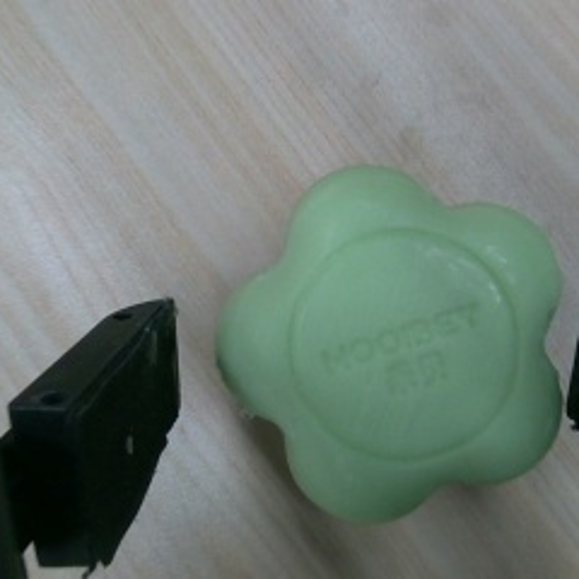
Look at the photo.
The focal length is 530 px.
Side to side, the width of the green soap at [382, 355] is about 5.7 cm.
